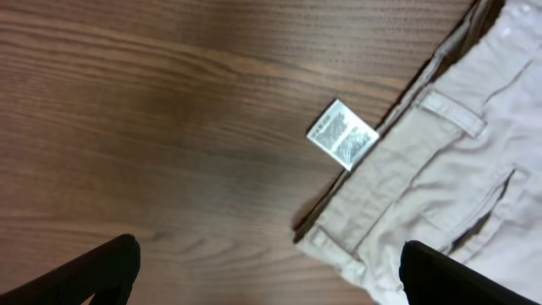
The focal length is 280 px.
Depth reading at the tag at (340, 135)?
216 millimetres

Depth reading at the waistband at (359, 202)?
235 millimetres

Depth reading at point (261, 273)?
265 millimetres

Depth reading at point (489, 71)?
198 millimetres

